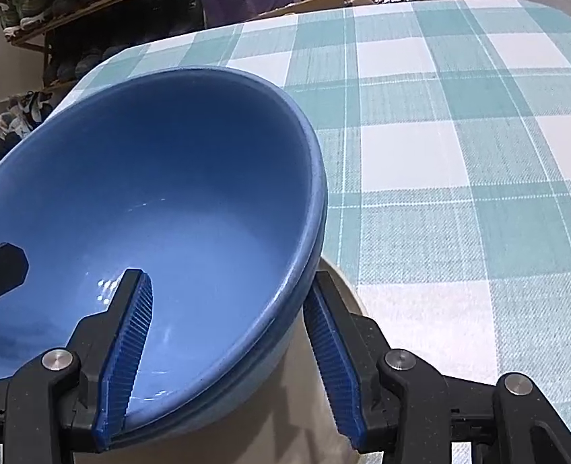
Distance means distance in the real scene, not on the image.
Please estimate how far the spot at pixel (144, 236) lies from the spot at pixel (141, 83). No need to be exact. 3 in
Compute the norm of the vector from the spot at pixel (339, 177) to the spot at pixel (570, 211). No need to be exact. 7 in
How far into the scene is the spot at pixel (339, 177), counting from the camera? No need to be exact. 12 in
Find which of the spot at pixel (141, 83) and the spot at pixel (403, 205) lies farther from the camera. the spot at pixel (403, 205)
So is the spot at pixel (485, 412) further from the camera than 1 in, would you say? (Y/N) Y
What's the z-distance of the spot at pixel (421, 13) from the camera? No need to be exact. 17 in
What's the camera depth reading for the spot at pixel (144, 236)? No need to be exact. 8 in
